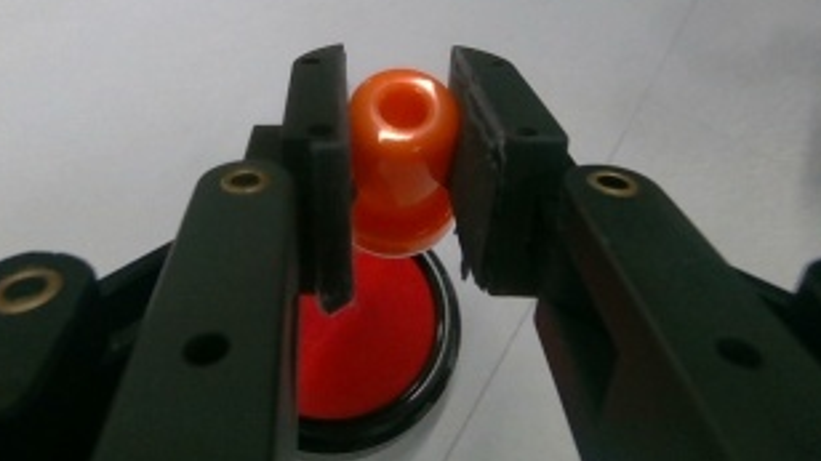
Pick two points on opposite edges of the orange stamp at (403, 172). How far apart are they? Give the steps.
True size ≈ 3.4 cm
Opposite edges: (403, 70), (403, 257)
Size in the image = 257 − 70 = 187 px
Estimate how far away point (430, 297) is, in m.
0.154
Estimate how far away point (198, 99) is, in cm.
20.8
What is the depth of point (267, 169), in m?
0.075
